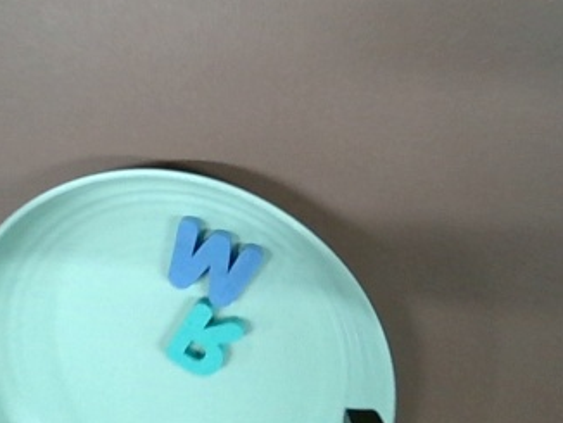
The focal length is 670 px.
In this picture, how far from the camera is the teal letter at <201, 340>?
around 30.1cm
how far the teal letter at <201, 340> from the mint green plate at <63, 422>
around 9.1cm
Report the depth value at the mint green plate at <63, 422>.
around 32.6cm
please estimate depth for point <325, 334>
around 29.9cm
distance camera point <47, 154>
around 29.2cm
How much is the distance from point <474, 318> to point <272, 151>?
around 11.1cm
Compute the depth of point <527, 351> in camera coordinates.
around 30.1cm
